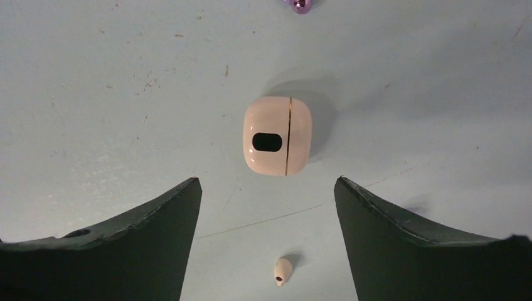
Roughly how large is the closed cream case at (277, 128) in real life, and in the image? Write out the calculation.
Actual span ≈ 5.1 cm
Endpoints: (277, 96), (277, 175)
Span in the image = 175 - 96 = 79 px
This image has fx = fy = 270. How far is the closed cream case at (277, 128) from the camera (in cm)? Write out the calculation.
Depth = focal length × actual span / span in the image = 270 × 5.1 / 79 = 17.4 cm
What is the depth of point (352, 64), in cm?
17.5
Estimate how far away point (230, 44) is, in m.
0.174
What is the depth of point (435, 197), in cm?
20.6
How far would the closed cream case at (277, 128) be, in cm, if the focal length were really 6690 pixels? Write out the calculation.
Depth = focal length × actual span / span in the image = 6690 × 5.1 / 79 = 431.9 cm
